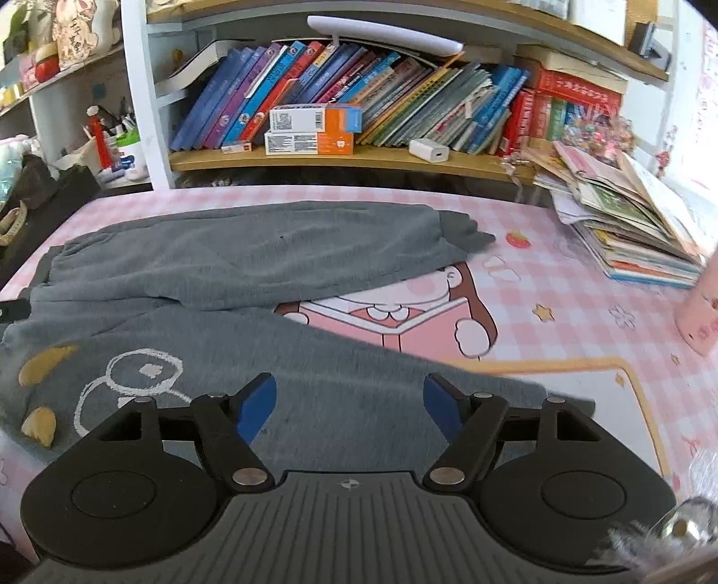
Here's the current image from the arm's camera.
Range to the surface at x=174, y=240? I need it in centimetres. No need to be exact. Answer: 38 cm.
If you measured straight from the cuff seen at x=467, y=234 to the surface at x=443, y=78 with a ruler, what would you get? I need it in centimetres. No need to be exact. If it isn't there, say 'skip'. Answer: 30 cm.
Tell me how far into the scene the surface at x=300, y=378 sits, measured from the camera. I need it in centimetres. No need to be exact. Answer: 25 cm.
